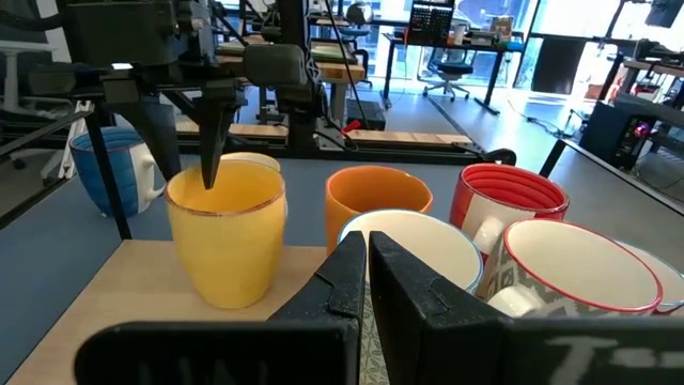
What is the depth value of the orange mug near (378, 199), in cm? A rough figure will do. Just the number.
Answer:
32
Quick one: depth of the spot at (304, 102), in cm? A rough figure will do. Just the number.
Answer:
61
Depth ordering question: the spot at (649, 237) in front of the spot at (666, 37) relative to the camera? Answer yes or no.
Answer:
Yes.
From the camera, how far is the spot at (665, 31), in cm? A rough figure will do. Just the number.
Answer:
297
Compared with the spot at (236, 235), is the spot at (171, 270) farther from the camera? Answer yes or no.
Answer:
Yes.
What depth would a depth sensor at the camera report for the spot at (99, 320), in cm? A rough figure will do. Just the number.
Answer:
27
